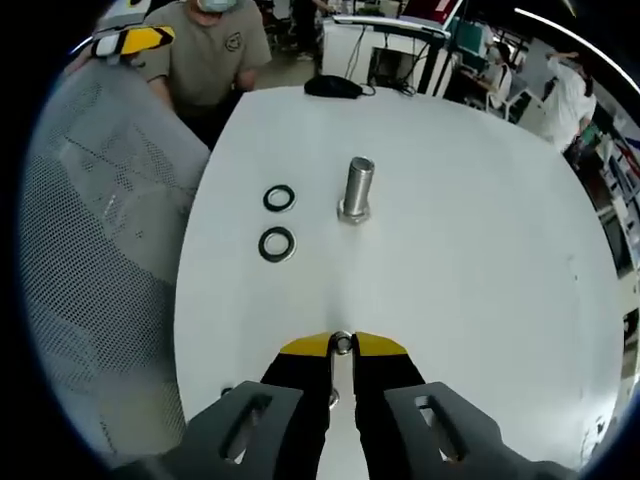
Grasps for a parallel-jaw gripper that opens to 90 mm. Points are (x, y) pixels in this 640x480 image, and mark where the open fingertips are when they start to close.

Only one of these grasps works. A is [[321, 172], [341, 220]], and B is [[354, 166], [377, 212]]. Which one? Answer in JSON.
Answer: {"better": "B", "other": "slips"}

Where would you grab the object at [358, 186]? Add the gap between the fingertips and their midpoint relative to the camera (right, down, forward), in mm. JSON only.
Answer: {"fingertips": [[327, 176], [387, 206]], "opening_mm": 60, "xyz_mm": [19, -43, 178]}

